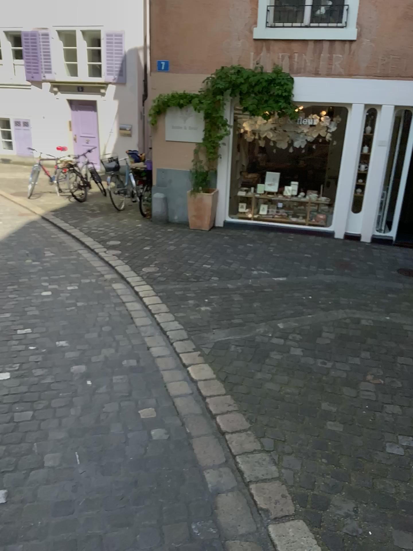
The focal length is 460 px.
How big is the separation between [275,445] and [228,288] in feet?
8.43

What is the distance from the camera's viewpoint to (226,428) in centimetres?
235

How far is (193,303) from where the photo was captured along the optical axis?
423 cm

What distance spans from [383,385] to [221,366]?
3.33ft

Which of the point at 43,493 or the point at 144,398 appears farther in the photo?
the point at 144,398

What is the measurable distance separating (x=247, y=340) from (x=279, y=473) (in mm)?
1461

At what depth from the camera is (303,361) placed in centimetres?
313

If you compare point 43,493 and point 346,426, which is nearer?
point 43,493

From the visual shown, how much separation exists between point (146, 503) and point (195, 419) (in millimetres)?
665

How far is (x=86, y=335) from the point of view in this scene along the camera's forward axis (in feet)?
11.6

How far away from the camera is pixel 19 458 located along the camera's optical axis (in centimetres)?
212

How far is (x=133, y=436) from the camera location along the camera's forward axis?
2307 millimetres

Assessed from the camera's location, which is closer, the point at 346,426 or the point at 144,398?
the point at 346,426

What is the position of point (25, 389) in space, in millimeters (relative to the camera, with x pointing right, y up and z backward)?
(-1069, -681, -2709)

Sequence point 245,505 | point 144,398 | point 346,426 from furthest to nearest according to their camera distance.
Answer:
point 144,398, point 346,426, point 245,505

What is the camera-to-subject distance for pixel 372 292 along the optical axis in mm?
4723

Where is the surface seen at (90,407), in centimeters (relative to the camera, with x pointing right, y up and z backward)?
(-65, -74, -256)

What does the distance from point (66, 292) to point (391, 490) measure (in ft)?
11.2

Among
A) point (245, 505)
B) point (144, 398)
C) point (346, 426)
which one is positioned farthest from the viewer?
point (144, 398)

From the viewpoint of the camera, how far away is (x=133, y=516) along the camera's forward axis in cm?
181

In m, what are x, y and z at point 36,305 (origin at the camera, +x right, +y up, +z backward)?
(-1.54, -0.29, -4.14)

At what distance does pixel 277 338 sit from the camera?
3477mm

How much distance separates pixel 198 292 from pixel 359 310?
1519 millimetres
